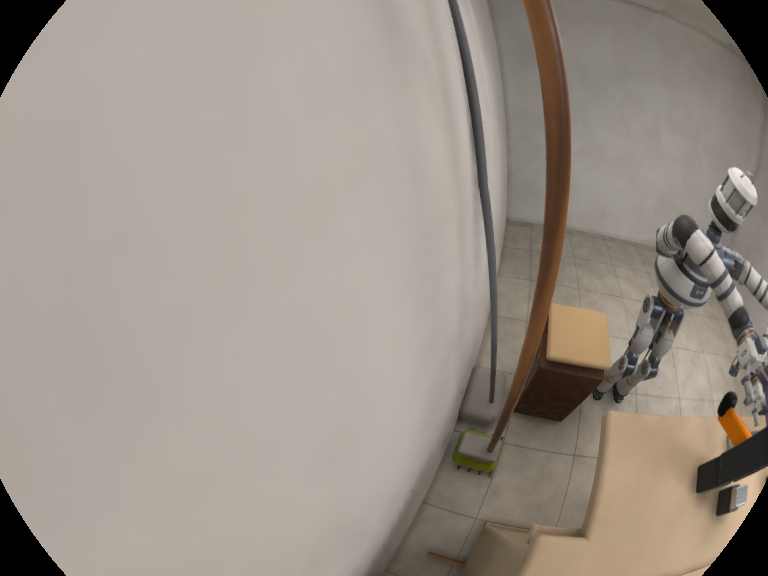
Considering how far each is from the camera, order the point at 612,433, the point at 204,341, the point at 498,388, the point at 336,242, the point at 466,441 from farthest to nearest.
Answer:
the point at 498,388, the point at 466,441, the point at 612,433, the point at 336,242, the point at 204,341

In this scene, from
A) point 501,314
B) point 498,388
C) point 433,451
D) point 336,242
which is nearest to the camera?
point 336,242

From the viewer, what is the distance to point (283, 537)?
0.141 meters

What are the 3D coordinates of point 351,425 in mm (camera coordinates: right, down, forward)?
(-31, 132, 223)

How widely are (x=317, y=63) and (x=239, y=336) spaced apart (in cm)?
16.2

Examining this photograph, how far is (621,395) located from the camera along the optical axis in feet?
3.268

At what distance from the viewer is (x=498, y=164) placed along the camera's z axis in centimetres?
122.3

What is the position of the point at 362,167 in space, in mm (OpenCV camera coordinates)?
(-16, -89, 175)

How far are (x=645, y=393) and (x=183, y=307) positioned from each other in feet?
6.956

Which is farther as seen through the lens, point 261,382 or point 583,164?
point 583,164

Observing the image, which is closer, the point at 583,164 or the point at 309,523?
the point at 309,523

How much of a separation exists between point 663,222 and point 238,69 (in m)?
3.515

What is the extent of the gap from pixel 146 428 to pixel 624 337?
2.274 meters

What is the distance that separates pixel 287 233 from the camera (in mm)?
128

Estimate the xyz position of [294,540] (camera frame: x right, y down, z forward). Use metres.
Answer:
(-0.087, 0.246, 0.155)

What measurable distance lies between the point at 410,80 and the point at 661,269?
1.142m

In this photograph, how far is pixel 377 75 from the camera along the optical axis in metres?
0.164

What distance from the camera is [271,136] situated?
10.4cm

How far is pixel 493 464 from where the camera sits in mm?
999

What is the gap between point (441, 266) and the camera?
0.401m

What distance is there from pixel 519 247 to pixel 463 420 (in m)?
1.749

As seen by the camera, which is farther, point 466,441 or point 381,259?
point 466,441

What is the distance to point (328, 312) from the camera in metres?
0.171
